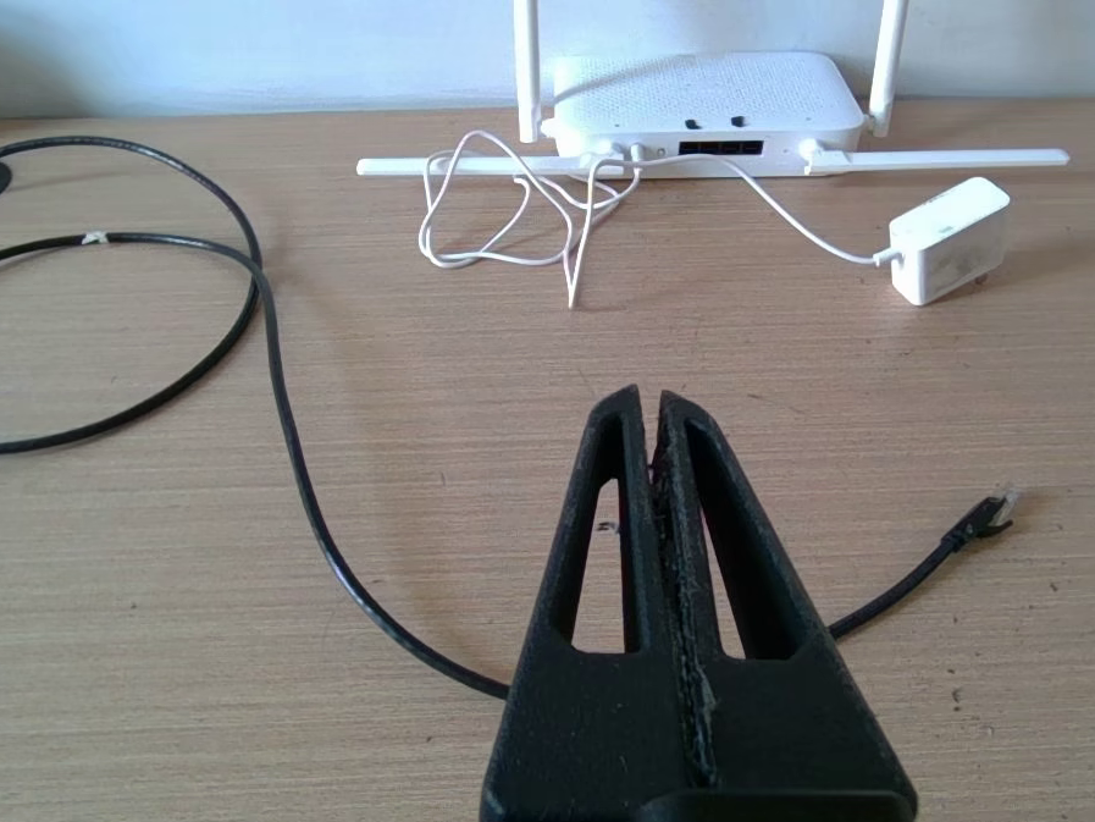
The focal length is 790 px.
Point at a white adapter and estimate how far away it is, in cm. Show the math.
Position in the image: (950, 238)
Opposite edges: (927, 200), (972, 281)
Size in the image = sqrt((972 - 927)^2 + (281 - 200)^2) = 93 px
Physical size ≈ 5.3 cm
Depth = focal length * physical size / size in the image = 790 * 5.3 / 93 = 45.0 cm
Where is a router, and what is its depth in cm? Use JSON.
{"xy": [706, 103], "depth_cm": 50.9}
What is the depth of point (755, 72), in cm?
52.9
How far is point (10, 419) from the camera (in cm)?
38.7
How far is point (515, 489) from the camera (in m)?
0.353
